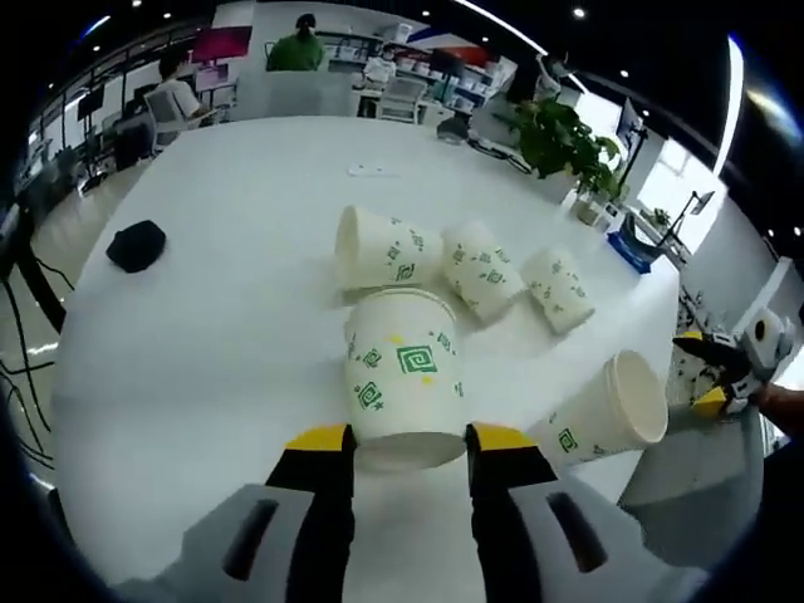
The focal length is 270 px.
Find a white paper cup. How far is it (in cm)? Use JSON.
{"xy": [403, 361], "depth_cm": 11.1}
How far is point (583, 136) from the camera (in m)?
0.503
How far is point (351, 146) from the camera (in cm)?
53.1
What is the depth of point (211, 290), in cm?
19.2
